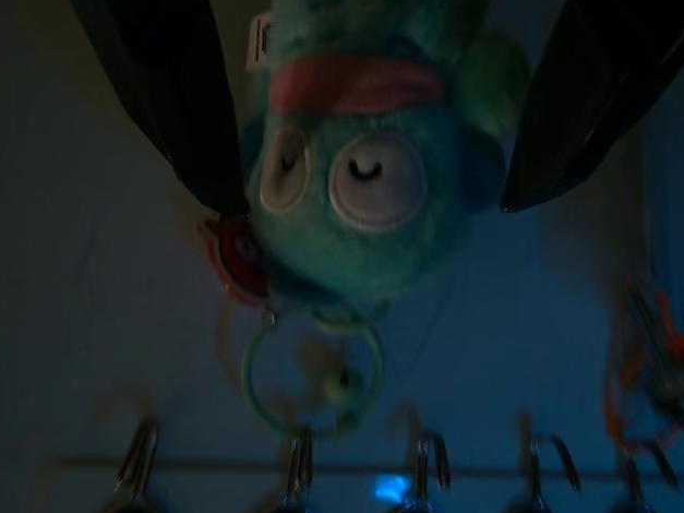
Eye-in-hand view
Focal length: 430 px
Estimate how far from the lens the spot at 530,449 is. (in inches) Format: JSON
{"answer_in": 6.4}
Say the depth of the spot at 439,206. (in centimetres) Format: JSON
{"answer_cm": 9.7}
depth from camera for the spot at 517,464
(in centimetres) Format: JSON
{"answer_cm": 16.0}
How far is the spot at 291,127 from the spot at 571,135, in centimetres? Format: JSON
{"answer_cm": 5.8}
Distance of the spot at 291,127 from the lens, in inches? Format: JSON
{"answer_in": 3.9}
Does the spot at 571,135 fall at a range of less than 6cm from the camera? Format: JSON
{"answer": false}
